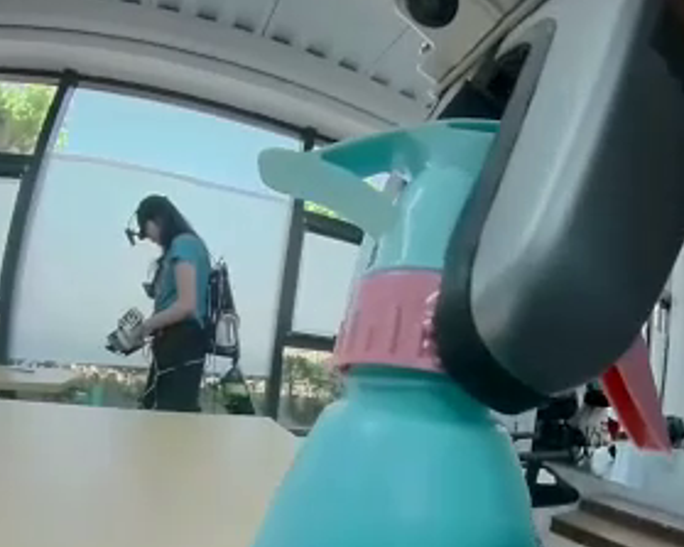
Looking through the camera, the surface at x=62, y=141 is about 83.0 inches away.
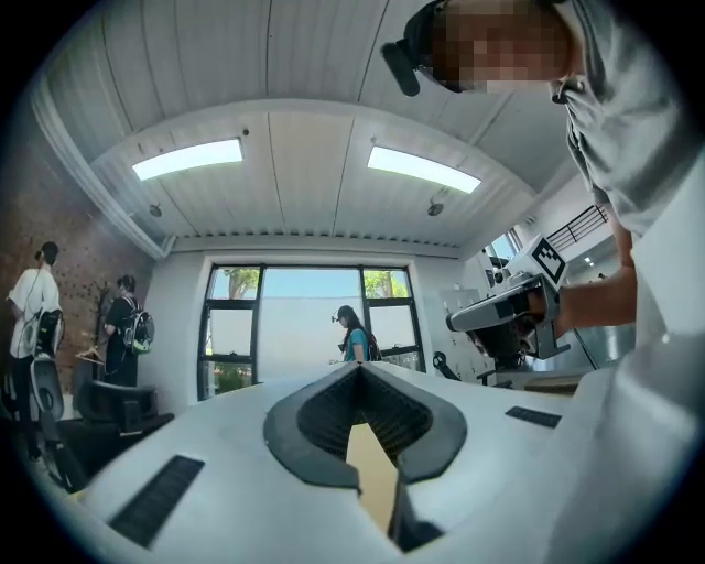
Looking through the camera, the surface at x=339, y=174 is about 61.8 inches away.
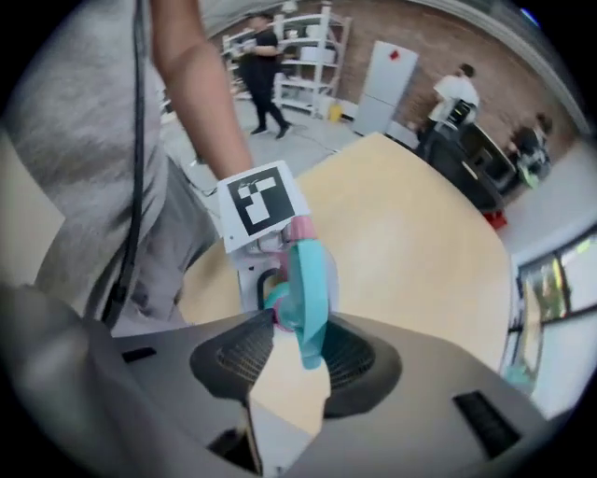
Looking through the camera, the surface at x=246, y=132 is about 73.4 inches away.
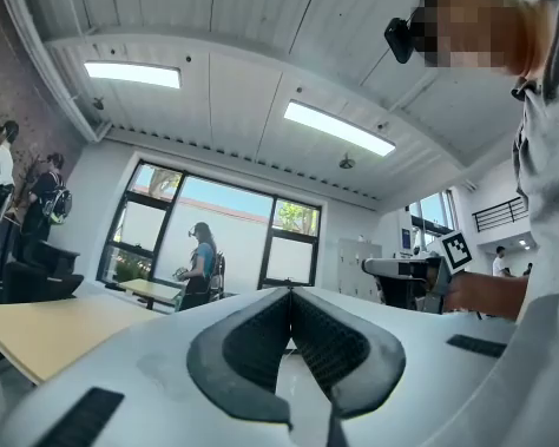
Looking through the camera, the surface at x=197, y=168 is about 105.1 inches away.
